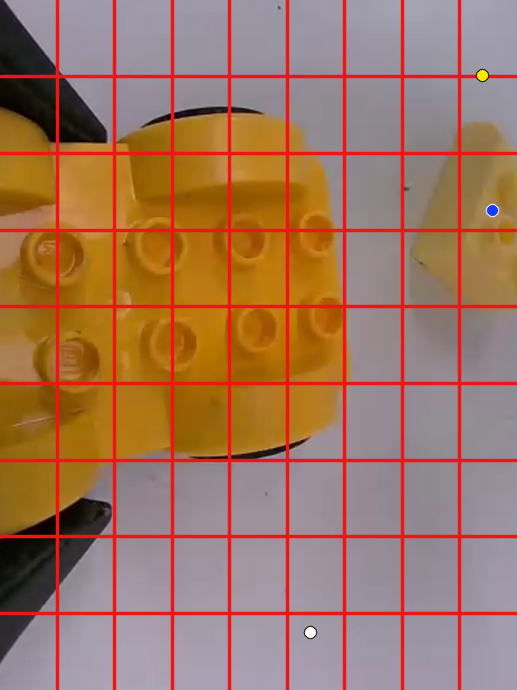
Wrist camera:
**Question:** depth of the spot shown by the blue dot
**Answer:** Approximately 14.2 centimeters

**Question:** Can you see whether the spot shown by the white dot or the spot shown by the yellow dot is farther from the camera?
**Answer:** The spot shown by the yellow dot

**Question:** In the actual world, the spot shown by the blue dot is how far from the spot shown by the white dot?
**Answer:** Approximately 11.8 centimeters

